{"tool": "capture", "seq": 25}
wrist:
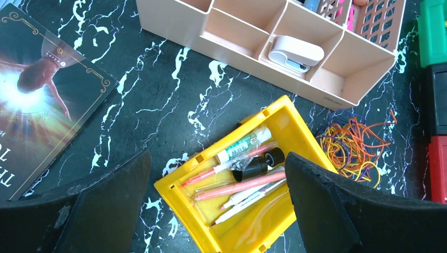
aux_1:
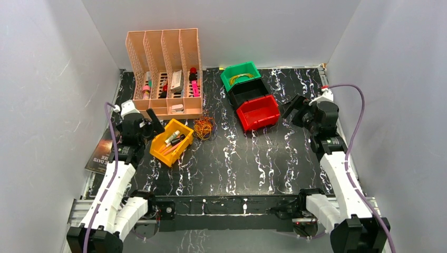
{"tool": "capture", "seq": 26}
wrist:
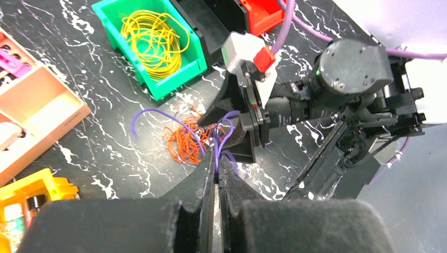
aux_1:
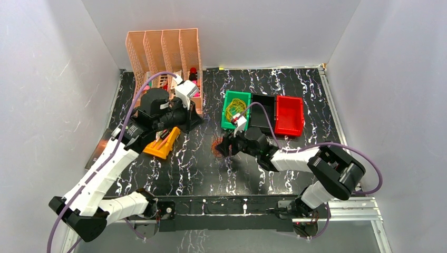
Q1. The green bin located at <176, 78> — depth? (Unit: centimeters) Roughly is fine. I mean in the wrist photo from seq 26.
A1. 42 centimeters.

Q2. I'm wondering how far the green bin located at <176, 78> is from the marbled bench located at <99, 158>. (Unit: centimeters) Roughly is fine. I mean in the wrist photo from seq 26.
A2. 20 centimeters.

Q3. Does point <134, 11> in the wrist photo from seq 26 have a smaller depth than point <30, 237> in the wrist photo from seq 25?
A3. No.

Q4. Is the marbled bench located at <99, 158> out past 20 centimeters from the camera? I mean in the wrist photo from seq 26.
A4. Yes.

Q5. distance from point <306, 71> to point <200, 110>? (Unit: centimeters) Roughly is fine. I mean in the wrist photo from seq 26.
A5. 27 centimeters.

